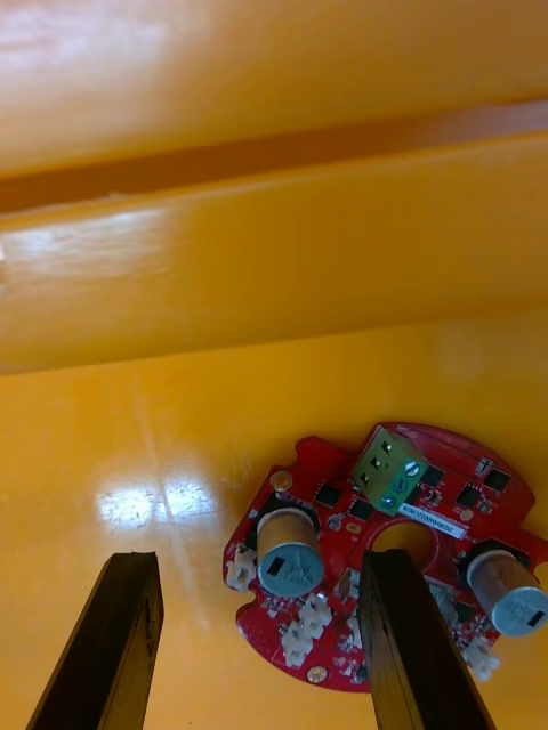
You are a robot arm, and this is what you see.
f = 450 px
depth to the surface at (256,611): 5.1 in
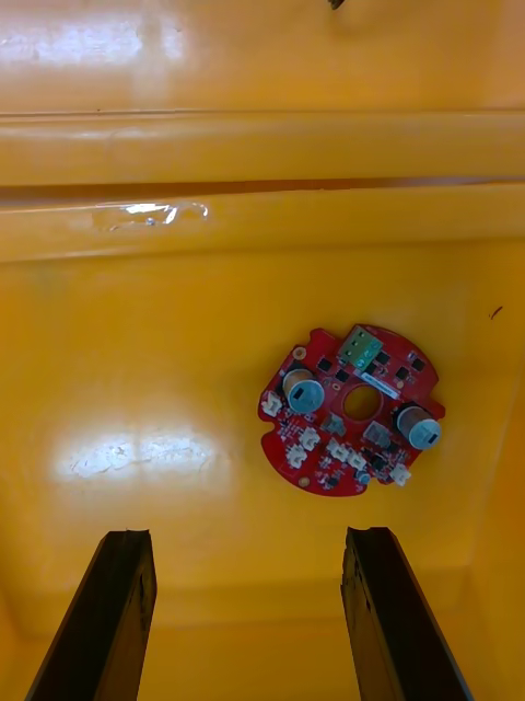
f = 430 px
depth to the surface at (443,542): 10.3 in
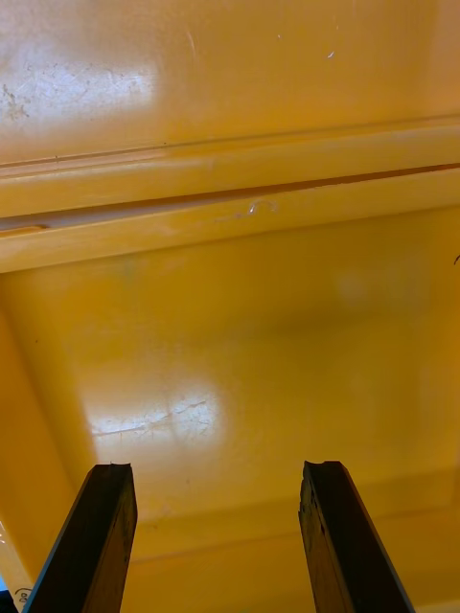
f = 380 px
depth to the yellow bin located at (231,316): 9.3 in
